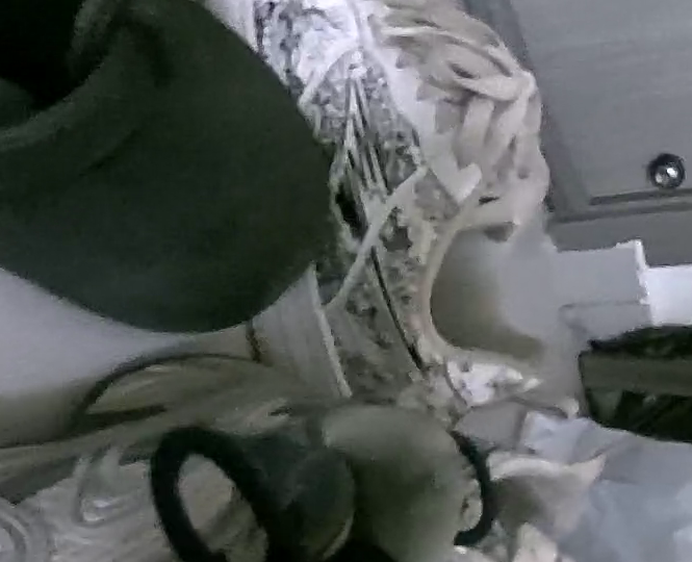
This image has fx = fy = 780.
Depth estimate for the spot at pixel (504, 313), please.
~34.3 cm.

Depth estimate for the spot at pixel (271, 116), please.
~25.5 cm.

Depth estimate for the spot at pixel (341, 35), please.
~30.6 cm.

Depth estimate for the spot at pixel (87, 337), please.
~25.7 cm.

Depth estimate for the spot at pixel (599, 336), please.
~71.0 cm.

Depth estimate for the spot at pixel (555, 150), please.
~61.9 cm.

